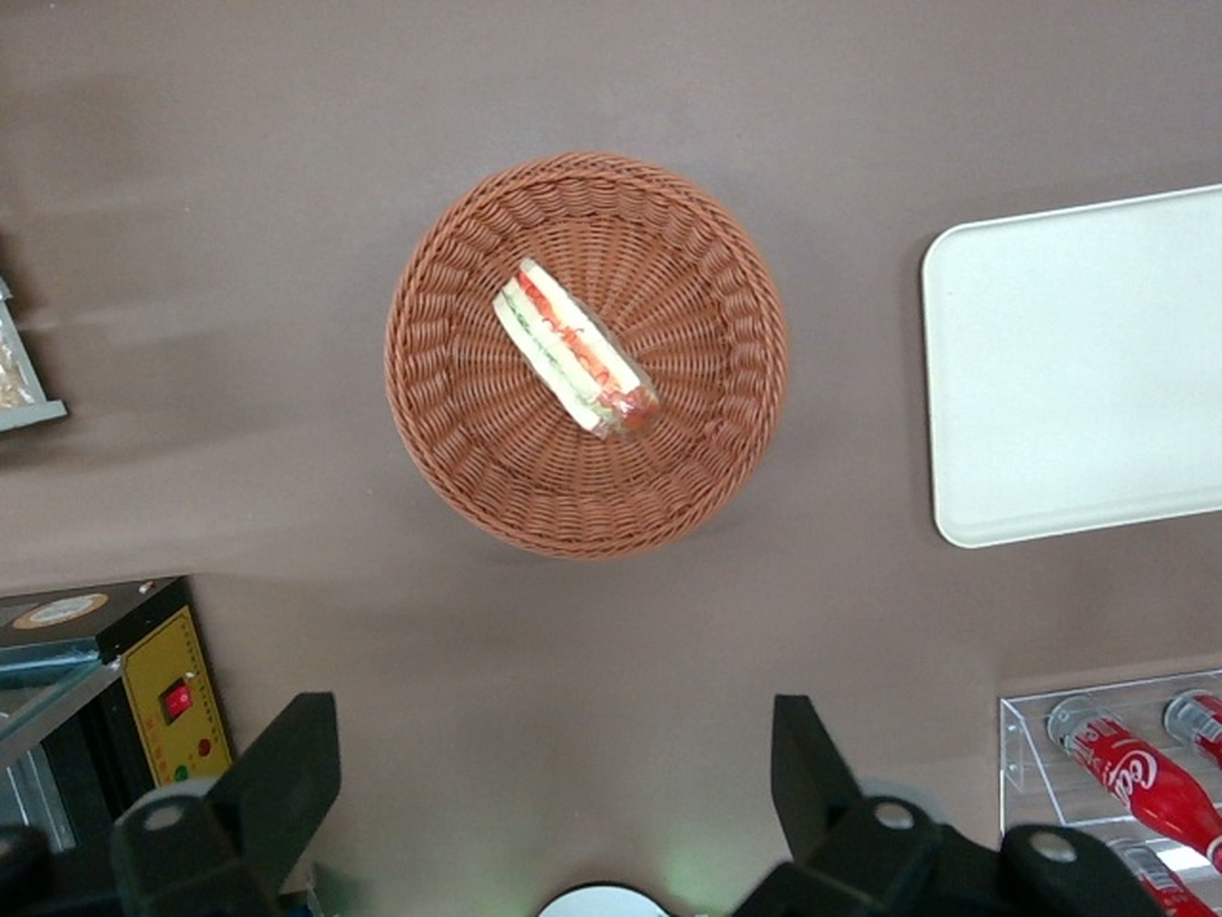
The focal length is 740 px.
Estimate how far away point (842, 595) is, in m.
0.642
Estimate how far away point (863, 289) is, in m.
0.582
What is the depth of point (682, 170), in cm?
55.9
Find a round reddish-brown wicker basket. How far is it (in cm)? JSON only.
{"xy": [434, 411], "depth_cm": 56.5}
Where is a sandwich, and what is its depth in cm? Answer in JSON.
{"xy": [571, 350], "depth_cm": 49.0}
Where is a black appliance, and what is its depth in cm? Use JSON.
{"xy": [117, 688], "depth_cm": 51.9}
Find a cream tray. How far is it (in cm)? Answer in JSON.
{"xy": [1089, 362], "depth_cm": 59.9}
